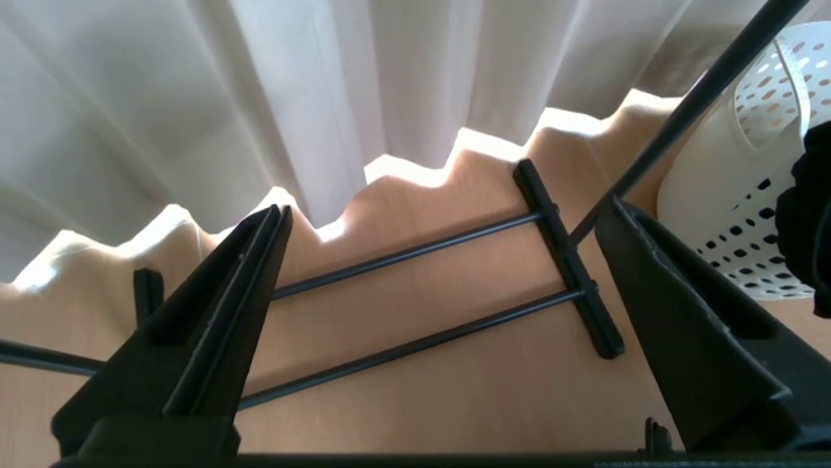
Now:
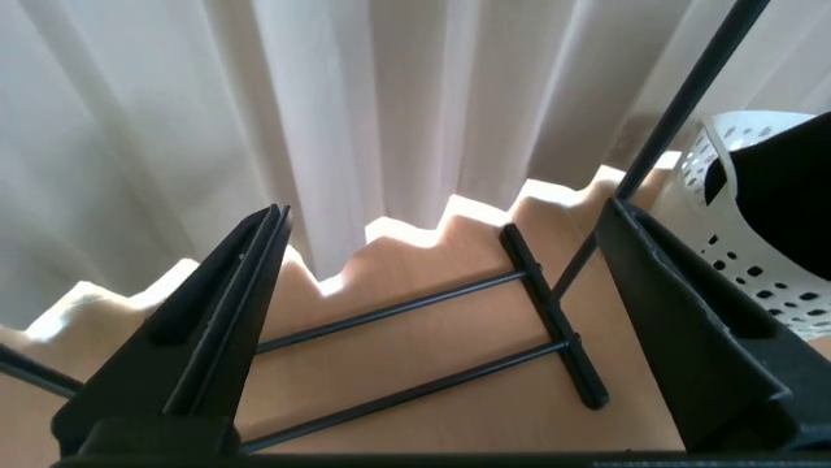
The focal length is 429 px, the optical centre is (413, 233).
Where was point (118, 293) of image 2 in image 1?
[104, 243]
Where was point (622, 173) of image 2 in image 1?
[655, 98]
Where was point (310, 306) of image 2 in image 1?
[309, 253]
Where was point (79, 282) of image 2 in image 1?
[61, 231]
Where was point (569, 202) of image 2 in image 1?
[591, 131]
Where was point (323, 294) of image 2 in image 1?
[323, 240]
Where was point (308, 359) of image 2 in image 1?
[308, 310]
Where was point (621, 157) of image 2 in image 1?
[654, 80]
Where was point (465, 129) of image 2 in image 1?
[477, 50]
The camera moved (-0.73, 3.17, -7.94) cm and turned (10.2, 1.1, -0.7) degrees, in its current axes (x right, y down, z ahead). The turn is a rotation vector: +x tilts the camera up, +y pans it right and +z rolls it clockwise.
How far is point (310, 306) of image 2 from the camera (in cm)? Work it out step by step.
Match in image 1: (309, 253)
Lens distortion: small
With the camera's turn undone = (309, 253) rotated by (-10.2, -1.1, 0.7) degrees = (297, 330)
Shift in y = 330 - 306 = 24 px
Pixels from centre = 330 - 233 = 97 px
Depth = (focal length * move down - pixels from centre * move ahead) / shift = (429 * 3.17 - 97 * (-7.94)) / 24 = (1359.93 - (-770.18)) / 24 = 2130.11 / 24 = 88.8 cm
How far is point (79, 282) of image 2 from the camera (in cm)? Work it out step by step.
Match in image 1: (61, 231)
Lens distortion: small
With the camera's turn undone = (61, 231) rotated by (-10.2, -1.1, 0.7) degrees = (41, 304)
Shift in x = 41 - 79 = -38 px
Pixels from centre = 41 - 413 = -372 px
Depth = (focal length * move right - pixels from centre * move ahead) / shift = (429 * (-0.73) - (-372) * (-7.94)) / (-38) = (-313.17 - 2953.68) / (-38) = -3266.85 / (-38) = 86.0 cm
